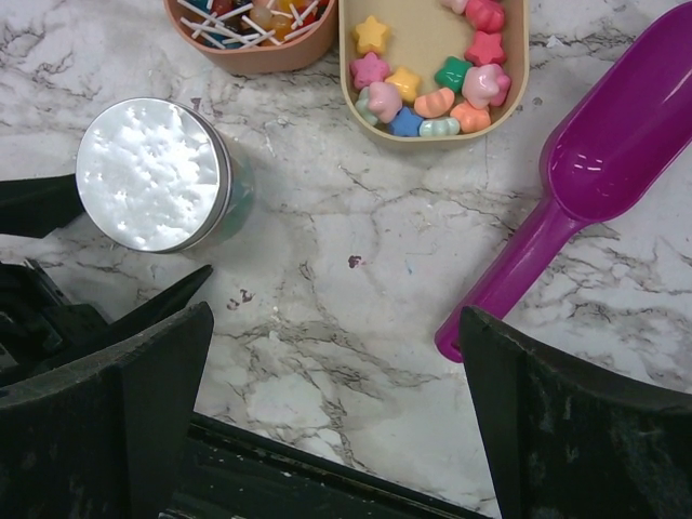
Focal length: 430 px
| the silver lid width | 85 millimetres |
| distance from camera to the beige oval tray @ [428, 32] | 265 millimetres |
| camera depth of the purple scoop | 246 millimetres |
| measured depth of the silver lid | 226 millimetres |
